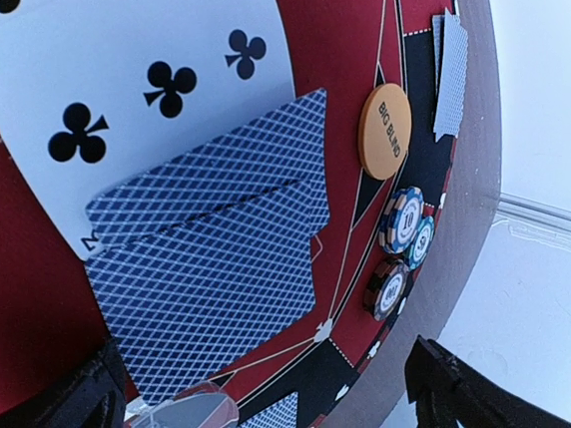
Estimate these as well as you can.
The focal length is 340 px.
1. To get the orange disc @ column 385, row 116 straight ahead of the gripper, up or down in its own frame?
up
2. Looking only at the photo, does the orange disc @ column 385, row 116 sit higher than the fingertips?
yes
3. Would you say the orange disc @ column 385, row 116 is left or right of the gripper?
right
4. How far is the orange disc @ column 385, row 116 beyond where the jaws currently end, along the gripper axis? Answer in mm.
91 mm
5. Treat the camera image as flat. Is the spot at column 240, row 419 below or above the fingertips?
below
